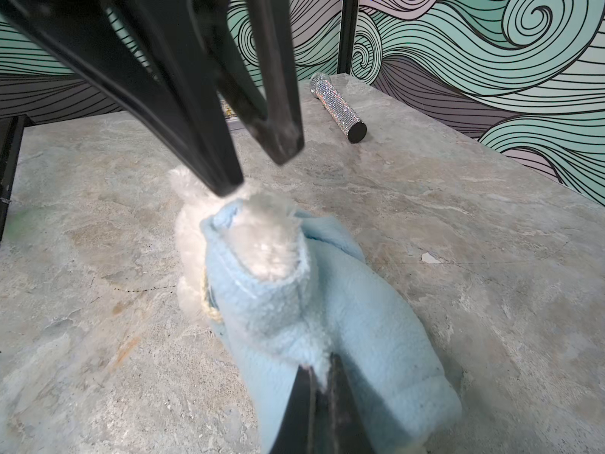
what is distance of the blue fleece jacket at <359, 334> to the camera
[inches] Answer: 3.9 inches.
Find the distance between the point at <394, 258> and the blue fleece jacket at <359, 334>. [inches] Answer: 8.1 inches.
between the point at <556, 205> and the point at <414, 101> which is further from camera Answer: The point at <414, 101>.
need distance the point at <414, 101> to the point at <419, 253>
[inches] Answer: 18.3 inches.
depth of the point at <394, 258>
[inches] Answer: 11.3 inches.
